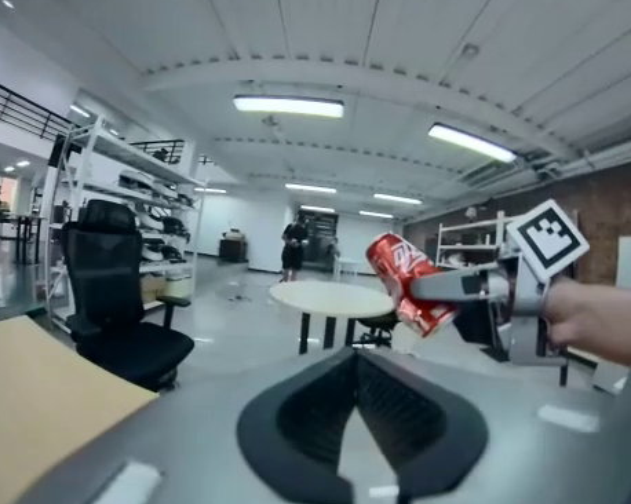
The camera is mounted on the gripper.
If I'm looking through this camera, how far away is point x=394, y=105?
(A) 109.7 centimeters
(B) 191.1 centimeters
(B) 191.1 centimeters

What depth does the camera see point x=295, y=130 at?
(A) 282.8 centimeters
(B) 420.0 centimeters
(A) 282.8 centimeters

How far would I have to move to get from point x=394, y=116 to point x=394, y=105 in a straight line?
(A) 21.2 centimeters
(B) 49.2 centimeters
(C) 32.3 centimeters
(A) 21.2 centimeters

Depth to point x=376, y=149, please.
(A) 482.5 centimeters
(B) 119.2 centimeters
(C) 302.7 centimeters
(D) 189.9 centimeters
(C) 302.7 centimeters

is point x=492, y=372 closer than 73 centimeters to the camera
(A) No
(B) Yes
(A) No

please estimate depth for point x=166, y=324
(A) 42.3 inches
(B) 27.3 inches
(A) 42.3 inches

